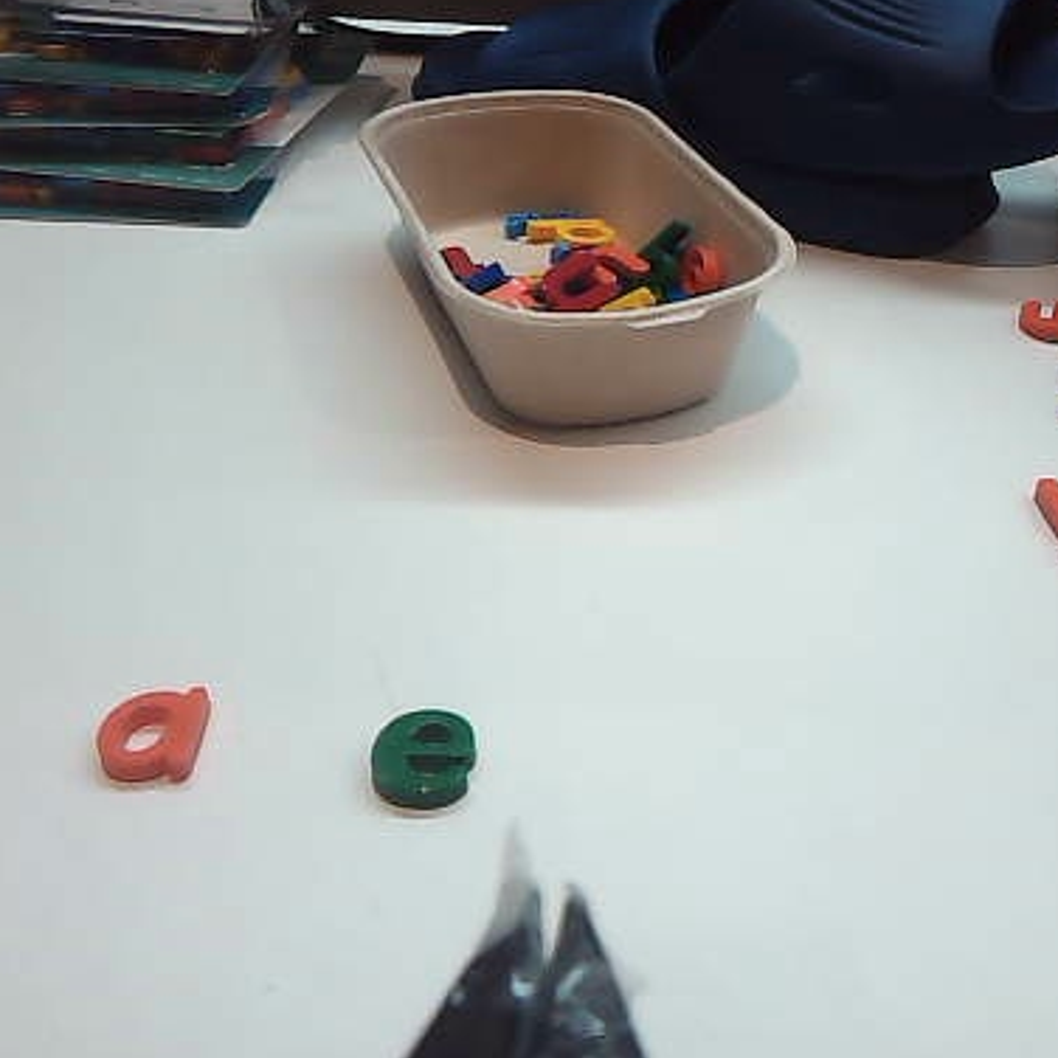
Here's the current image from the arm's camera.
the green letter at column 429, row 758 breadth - 0.023m.
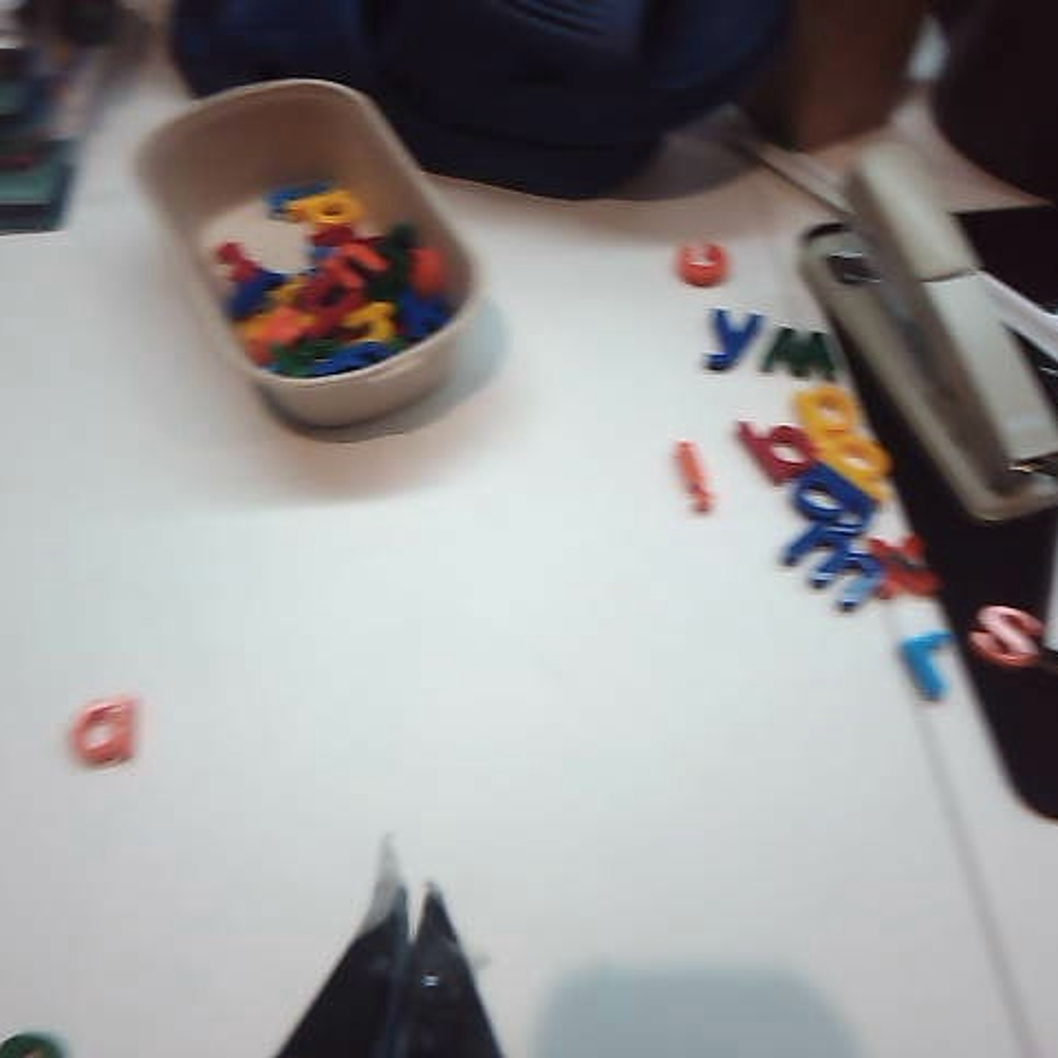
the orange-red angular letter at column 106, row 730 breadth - 0.024m.
